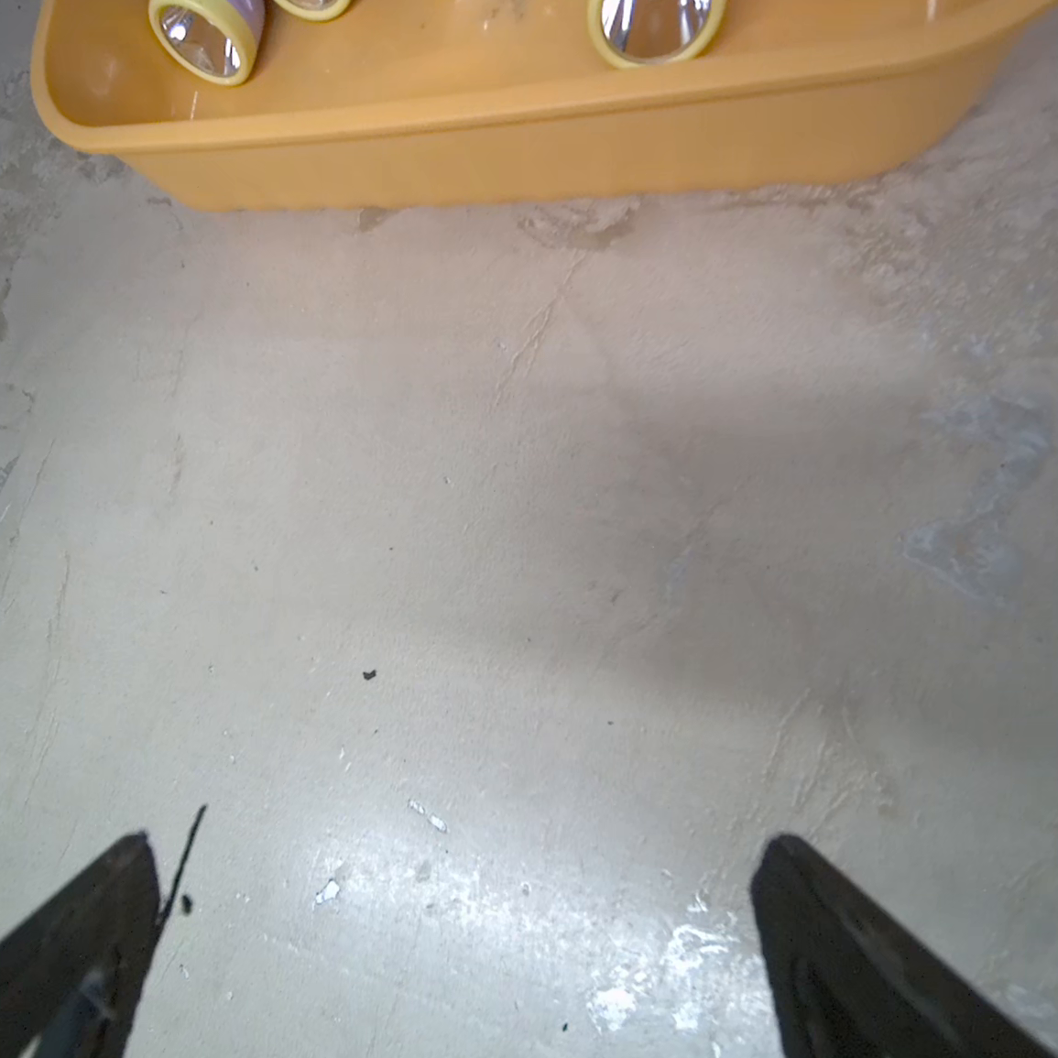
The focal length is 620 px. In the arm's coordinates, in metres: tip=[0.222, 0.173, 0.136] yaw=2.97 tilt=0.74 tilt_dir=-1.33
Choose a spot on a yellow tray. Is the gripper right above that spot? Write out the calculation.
Yellow tray: pixel (869, 67)
Spot straight below the gripper: (587, 765)
Error right in the picture: about 0.081 m
Error up in the picture: about 0.158 m
Picture right, in the arm's axes = (cos(yaw), sin(yaw)) = (cos(2.97), sin(2.97)) = (-0.985, 0.171)
Picture up, in the arm's axes = (-sin(yaw), cos(yaw)) = (-0.171, -0.985)
Move = error right * picture right + error up * picture up = 0.081 * (-0.985, 0.171) + 0.158 * (-0.171, -0.985) = (-0.107, -0.142) m
New position = tip + move = (0.222, 0.173) + (-0.107, -0.142) = (0.115, 0.031) m
Distance to move = sqrt((-0.107)^2 + (-0.142)^2) = 0.178 m
Lined up (within 0.02 m)? 0.178 >= 0.02, so no
